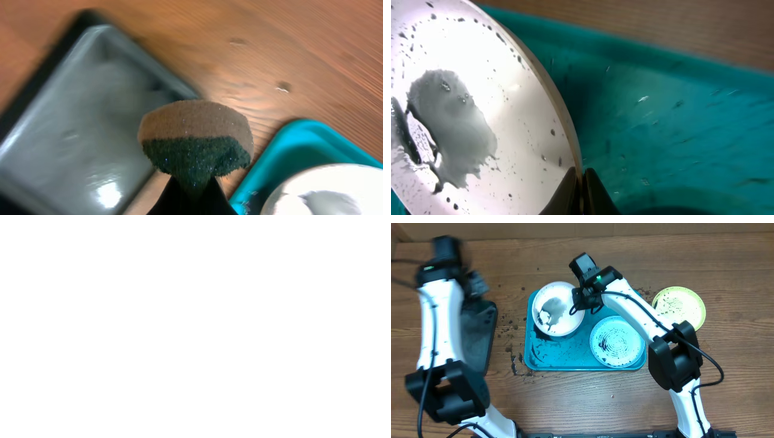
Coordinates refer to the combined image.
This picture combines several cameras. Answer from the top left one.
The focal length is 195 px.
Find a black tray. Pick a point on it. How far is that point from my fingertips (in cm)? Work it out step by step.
Where the fingertips would meet: at (190, 176), depth ≈ 9.5 cm
Black tray: at (77, 119), depth ≈ 25.4 cm
Forward = object depth − fingertip depth = 25.4 − 9.5 = 15.9 cm
Right of the fingertips ≈ -14.9 cm
Down from the fingertips ≈ -1.8 cm
Total distance = √(forward² + right² + down²) = √(15.9² + (-14.9)² + (-1.8)²) = 21.9 cm
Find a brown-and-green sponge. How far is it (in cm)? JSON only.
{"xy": [196, 134], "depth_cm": 7.4}
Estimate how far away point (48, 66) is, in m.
0.250
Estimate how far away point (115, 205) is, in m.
0.264
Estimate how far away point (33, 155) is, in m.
0.254
